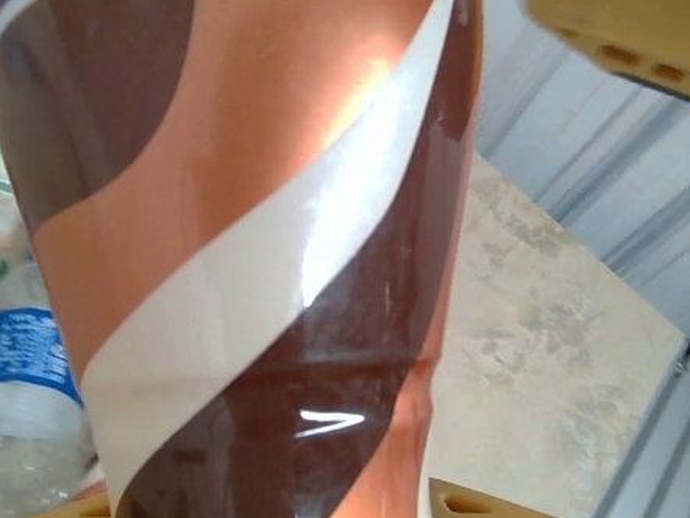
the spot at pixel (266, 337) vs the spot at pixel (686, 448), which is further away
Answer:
The spot at pixel (686, 448).
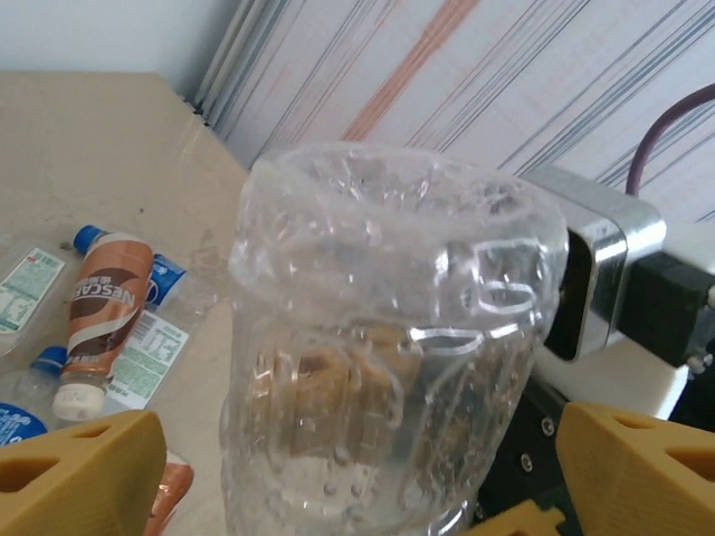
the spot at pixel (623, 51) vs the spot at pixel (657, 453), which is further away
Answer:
The spot at pixel (623, 51).
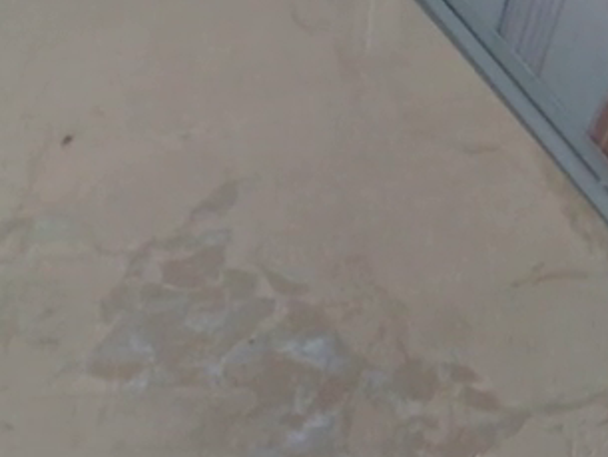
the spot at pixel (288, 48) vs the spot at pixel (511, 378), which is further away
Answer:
The spot at pixel (288, 48).
